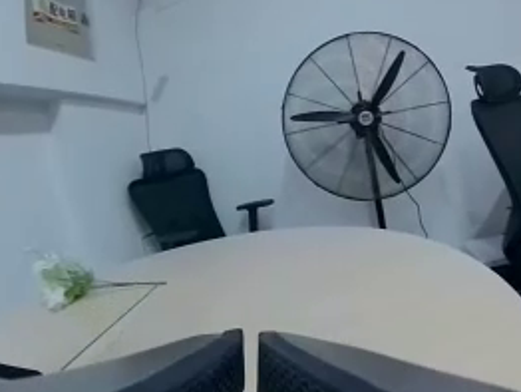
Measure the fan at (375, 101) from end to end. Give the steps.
Actual size ≈ 80.5 cm
Edge pixels: (319, 186), (413, 45)
Size in pixels = √((413 - 319)² + (186 - 45)²) = 169 px
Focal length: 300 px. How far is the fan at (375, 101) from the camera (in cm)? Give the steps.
Distance = focal length · actual size / size in pixels = 300 · 80.5 / 169 = 142.9 cm
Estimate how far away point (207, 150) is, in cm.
190.5
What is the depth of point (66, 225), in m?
1.303
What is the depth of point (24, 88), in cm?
104.3
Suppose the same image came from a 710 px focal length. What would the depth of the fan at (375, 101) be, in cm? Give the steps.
Distance = focal length · actual size / size in pixels = 710 · 80.5 / 169 = 338.2 cm
